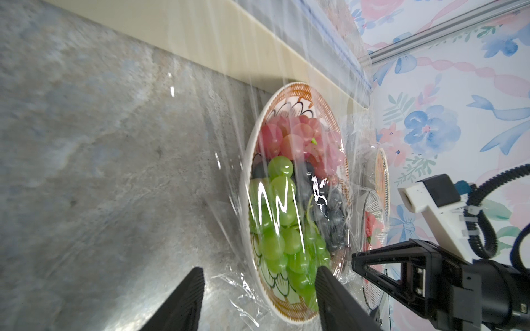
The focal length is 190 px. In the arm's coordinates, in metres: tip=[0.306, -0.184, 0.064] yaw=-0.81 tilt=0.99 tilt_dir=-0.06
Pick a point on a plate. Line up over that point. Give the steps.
Plate: pixel (297, 99)
Going straight down, the gripper lands at: (206, 253)
Gap right in the picture ≈ 0.068 m
Gap up in the picture ≈ 0.120 m
Picture right, in the arm's axes = (cos(yaw), sin(yaw)) = (cos(-0.81), sin(-0.81)) = (0.689, -0.724)
Picture up, in the arm's axes = (-sin(yaw), cos(yaw)) = (0.724, 0.689)
Move = gap right * picture right + gap up * picture up = 0.068 * (0.689, -0.724) + 0.120 * (0.724, 0.689) = (0.134, 0.033) m
Goal = tip + move = (0.306, -0.184) + (0.134, 0.033) = (0.440, -0.151) m
Distance to move = sqrt(0.134^2 + 0.033^2) = 0.138 m
Lined up to begin with (within 0.02 m)? 0.138 >= 0.02, so no
